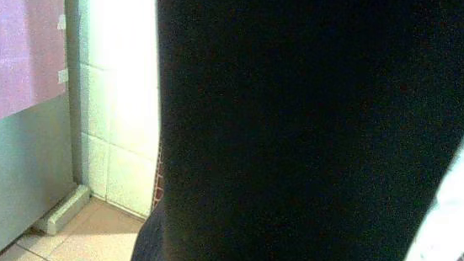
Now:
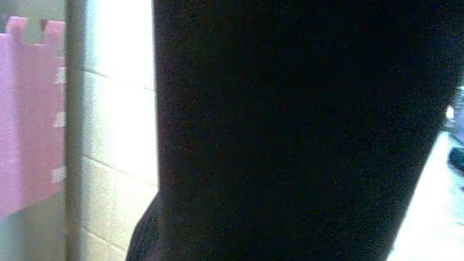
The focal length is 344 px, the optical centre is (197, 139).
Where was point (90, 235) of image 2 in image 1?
[91, 138]
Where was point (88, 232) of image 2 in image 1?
[90, 136]
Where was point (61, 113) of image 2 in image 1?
[62, 15]
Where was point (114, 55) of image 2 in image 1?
out of view
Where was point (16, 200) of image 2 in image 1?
[30, 96]
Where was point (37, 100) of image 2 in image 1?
[42, 0]
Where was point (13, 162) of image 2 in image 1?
[26, 58]
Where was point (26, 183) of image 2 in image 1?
[37, 81]
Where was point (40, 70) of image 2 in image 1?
out of view
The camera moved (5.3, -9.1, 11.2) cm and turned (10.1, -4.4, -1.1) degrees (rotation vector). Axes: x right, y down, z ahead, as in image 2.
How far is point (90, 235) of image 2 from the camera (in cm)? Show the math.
Match in image 1: (91, 138)
Lens distortion: small
Without the rotation = (91, 138) rotated by (-10.1, 4.4, 1.1) degrees = (118, 197)
Shift in y = 197 - 235 = -38 px
Pixels from centre = 197 - 139 = 58 px
Depth = (focal length * move down - pixels from centre * move ahead) / shift = (344 * (-9.1) - 58 * 11.2) / (-38) = (-3130.4 - 649.6) / (-38) = -3780 / (-38) = 99.5 cm
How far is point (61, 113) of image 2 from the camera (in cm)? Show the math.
Match in image 1: (62, 15)
Lens distortion: small
Without the rotation = (62, 15) rotated by (-10.1, 4.4, 1.1) degrees = (99, 80)
Shift in x = 99 - 61 = 38 px
Pixels from centre = 99 - 197 = -98 px
Depth = (focal length * move right - pixels from centre * move ahead) / shift = (344 * 5.3 - (-98) * 11.2) / 38 = (1823.2 - (-1097.6)) / 38 = 2920.8 / 38 = 76.9 cm
